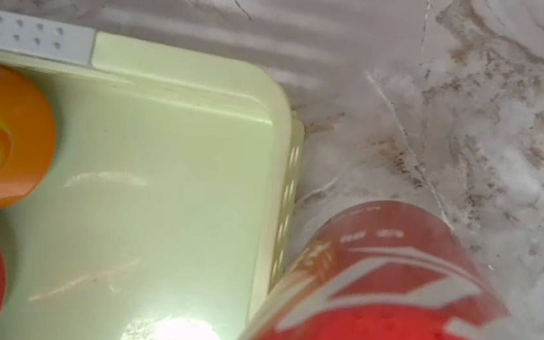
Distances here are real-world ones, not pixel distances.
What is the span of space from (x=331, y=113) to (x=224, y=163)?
2.25 inches

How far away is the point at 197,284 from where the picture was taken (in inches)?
9.36

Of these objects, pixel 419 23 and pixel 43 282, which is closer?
pixel 419 23

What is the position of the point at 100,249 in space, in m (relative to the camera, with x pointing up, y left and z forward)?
(-0.035, 0.080, 0.248)

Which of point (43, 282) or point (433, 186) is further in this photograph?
point (43, 282)

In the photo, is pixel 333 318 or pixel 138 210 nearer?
pixel 333 318

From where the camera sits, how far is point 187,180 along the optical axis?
235 mm

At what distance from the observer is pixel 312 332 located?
0.060 meters

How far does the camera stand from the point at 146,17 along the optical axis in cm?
23.7

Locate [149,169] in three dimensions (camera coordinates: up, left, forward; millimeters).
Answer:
(1, 56, 239)

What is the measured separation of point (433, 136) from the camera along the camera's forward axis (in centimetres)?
20.8

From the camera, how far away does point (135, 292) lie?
0.806 feet

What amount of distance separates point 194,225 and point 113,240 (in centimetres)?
4.0

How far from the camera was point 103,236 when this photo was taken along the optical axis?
0.247m

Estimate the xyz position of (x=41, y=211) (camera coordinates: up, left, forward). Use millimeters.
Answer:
(-17, 108, 253)

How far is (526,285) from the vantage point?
0.202 meters

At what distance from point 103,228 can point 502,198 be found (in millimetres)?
199

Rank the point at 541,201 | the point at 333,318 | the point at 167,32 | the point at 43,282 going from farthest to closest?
the point at 43,282 → the point at 167,32 → the point at 541,201 → the point at 333,318

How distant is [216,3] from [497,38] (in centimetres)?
14.3

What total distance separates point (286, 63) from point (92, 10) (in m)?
0.100

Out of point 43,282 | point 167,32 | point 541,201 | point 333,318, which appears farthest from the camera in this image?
point 43,282

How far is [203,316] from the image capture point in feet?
0.782

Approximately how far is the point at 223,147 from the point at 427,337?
0.183m
